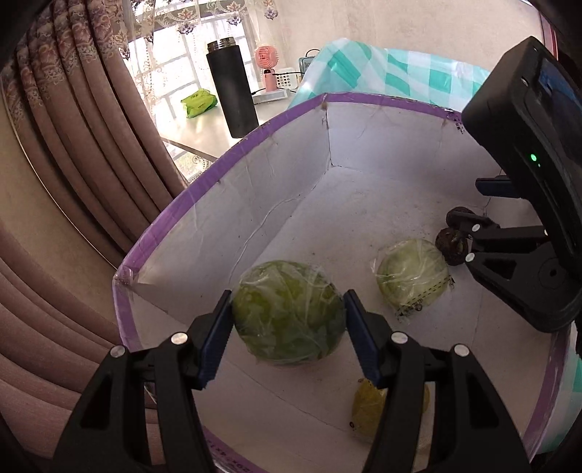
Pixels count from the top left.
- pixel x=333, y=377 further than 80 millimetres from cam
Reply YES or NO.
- YES.
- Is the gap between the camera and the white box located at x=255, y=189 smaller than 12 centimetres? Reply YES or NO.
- NO.
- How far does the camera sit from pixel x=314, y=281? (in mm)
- That's 104 millimetres.
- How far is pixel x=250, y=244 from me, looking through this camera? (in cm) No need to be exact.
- 24 centimetres.
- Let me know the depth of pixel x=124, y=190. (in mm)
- It's roughly 500 millimetres from the lens.
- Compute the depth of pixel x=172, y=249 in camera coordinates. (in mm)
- The depth is 153 millimetres.
